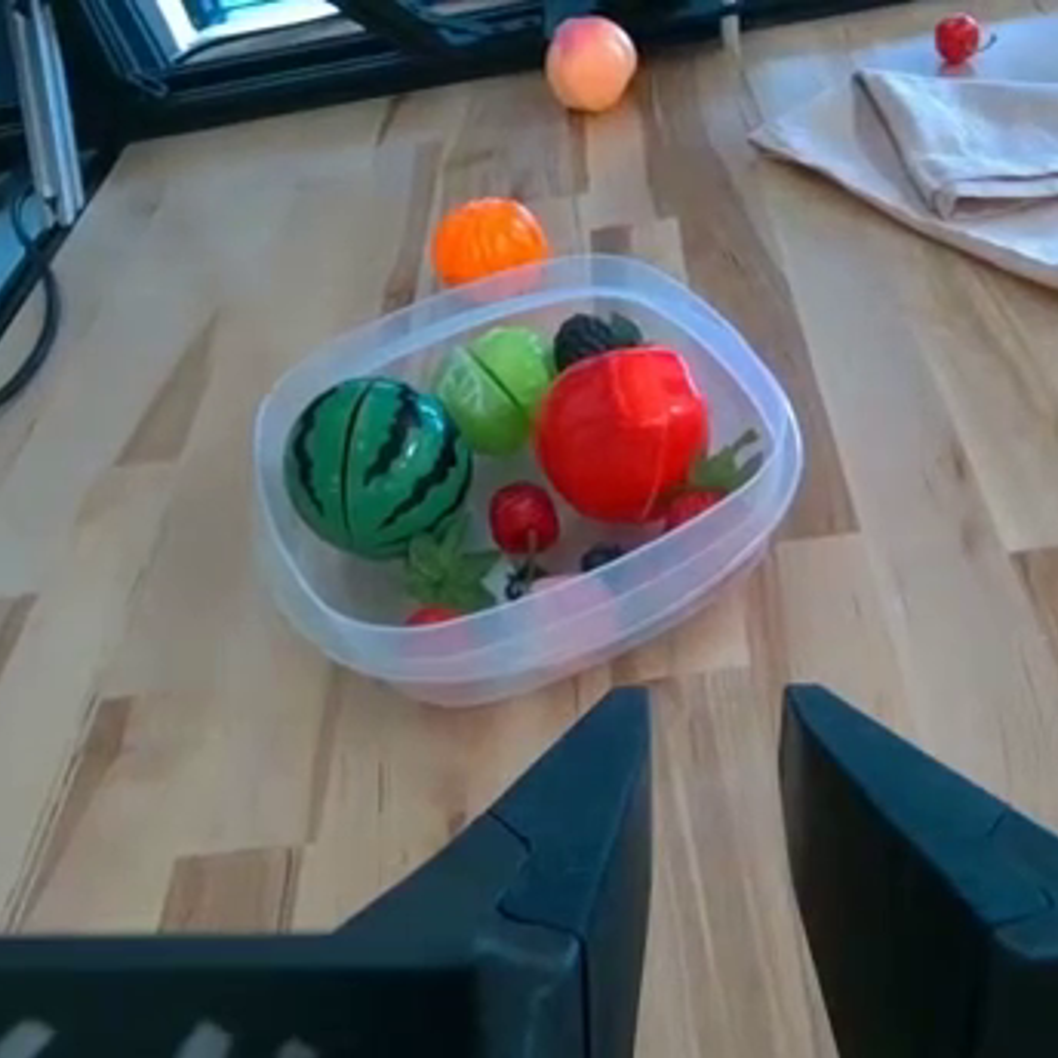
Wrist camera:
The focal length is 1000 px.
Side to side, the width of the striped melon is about 0.054 m.
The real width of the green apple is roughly 0.038 m.
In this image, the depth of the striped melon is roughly 0.303 m.
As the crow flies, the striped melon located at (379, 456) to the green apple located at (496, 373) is 0.050 m.
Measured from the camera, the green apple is 0.328 m away.
